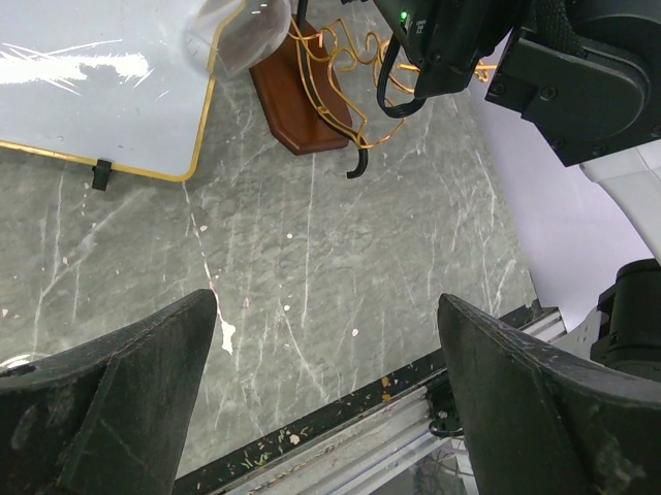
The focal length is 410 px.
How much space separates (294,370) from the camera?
503 mm

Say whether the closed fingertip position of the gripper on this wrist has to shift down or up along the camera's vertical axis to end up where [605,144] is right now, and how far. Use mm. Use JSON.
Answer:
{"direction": "up", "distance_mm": 68}

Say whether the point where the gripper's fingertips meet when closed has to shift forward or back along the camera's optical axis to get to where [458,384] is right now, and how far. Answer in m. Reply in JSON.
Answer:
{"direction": "back", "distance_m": 0.023}

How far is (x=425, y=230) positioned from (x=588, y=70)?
512 millimetres

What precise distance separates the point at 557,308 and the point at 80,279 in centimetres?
81.8

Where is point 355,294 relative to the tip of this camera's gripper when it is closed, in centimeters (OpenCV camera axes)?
(3.6, 4.3, 42.0)

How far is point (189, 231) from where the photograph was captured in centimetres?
47.2

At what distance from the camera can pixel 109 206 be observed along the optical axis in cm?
43.4

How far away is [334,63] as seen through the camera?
638 mm

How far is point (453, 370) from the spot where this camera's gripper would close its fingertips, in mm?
48

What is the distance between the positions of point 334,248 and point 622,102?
16.73 inches

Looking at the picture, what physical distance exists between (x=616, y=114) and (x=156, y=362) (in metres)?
0.193

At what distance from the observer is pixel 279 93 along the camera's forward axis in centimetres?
55.3

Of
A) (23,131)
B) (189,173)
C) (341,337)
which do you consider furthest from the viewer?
(341,337)

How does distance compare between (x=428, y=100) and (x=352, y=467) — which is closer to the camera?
(x=352, y=467)

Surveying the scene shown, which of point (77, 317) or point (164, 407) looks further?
point (77, 317)

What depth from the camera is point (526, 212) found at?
0.812 metres

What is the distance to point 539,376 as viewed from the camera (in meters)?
0.079

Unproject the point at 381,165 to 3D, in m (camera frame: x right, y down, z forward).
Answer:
(0.083, -0.135, 0.644)

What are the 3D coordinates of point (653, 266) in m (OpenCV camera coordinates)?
(0.264, 0.013, 0.326)

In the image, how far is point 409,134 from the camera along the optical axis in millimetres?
691

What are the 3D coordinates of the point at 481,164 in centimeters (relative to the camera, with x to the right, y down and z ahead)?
(29.4, -16.6, 77.7)

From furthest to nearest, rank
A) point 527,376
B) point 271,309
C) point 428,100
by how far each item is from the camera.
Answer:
1. point 428,100
2. point 271,309
3. point 527,376

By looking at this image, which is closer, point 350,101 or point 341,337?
point 341,337

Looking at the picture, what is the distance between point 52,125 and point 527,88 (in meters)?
0.412

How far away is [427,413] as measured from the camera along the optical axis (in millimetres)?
591

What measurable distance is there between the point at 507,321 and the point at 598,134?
2.064 feet
